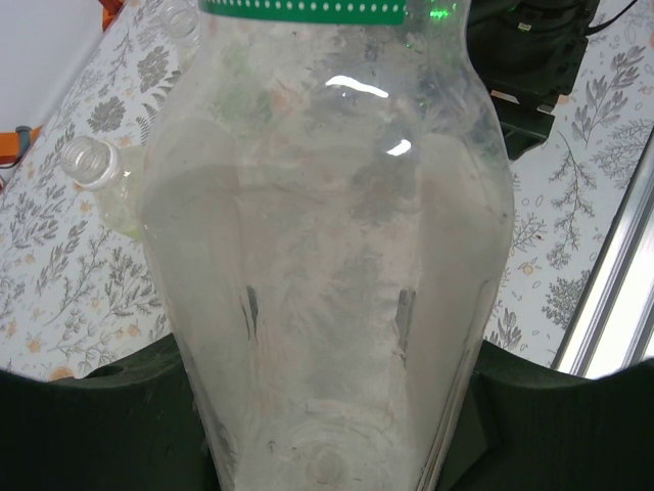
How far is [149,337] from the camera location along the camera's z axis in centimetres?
43.2

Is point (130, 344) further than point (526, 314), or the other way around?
point (130, 344)

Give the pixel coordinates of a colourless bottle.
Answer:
(327,256)

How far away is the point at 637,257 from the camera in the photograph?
32.3 centimetres

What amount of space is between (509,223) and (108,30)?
63.4 cm

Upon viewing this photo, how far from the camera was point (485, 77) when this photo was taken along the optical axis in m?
0.29

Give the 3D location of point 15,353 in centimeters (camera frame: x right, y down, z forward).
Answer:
(-37.1, 12.9, 47.8)

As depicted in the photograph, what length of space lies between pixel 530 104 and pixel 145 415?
0.32m

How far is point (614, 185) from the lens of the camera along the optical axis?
343 millimetres

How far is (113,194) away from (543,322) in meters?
0.34

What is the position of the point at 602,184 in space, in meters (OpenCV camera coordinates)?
(0.243, -0.054, 0.346)

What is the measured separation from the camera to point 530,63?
270mm

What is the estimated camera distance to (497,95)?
303 mm

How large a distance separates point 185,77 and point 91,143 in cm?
32.9

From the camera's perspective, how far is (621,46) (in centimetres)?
37.5

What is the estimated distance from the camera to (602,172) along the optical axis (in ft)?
1.14

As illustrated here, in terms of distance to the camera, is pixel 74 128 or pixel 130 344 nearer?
pixel 130 344

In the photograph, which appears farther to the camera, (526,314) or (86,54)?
(86,54)
